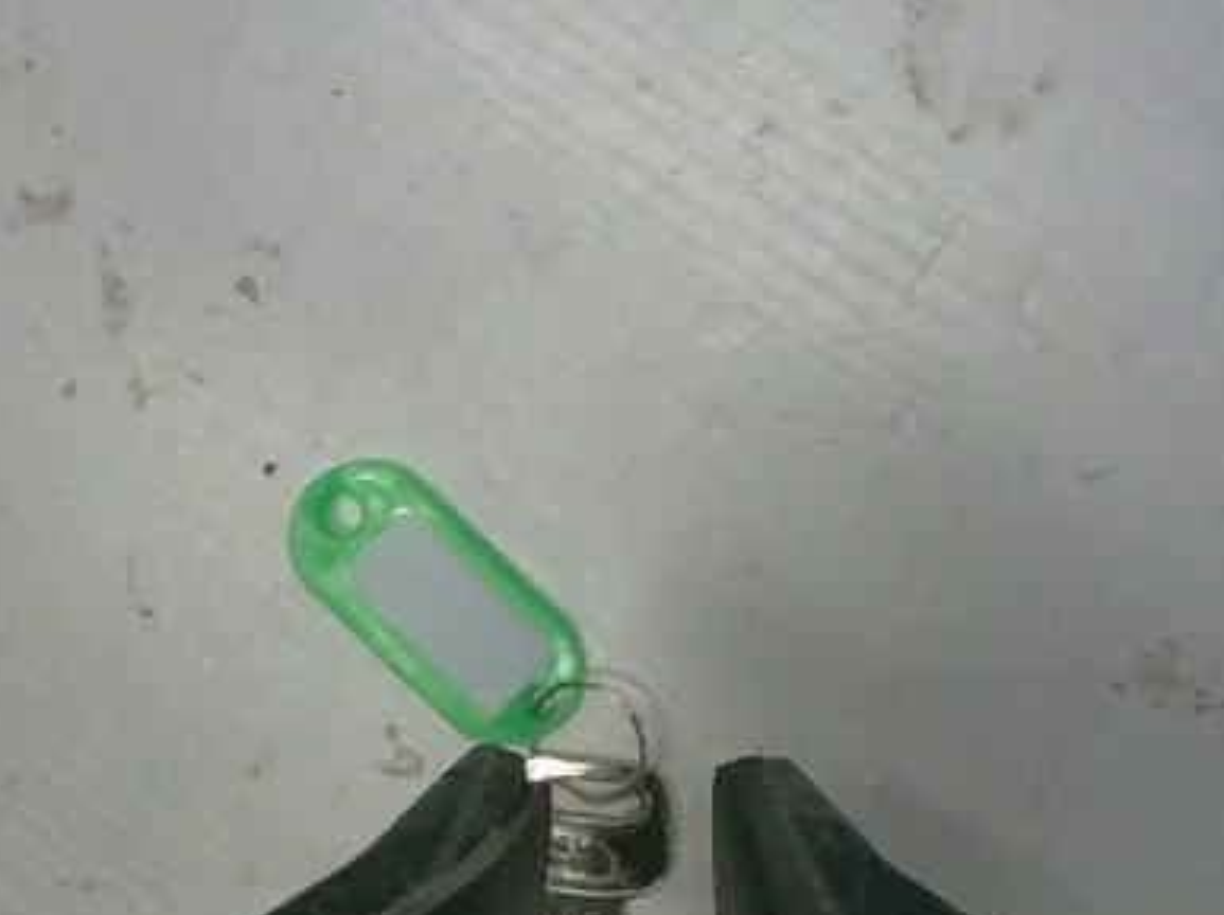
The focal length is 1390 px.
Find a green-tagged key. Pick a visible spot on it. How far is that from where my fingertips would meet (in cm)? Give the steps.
Where the fingertips would meet: at (623, 774), depth: about 14.9 cm
Green-tagged key: at (411, 576), depth: about 19.9 cm
Ahead = object depth - fingertip depth = 19.9 - 14.9 = 5.0 cm
Right of the fingertips: about -3.1 cm
Down from the fingertips: about -2.2 cm
Total distance = sqrt(ahead^2 + right^2 + down^2) = sqrt(5.0^2 + (-3.1)^2 + (-2.2)^2) = 6.3 cm
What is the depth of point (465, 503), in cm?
19.7
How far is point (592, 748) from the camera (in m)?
0.199
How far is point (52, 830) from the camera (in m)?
0.214
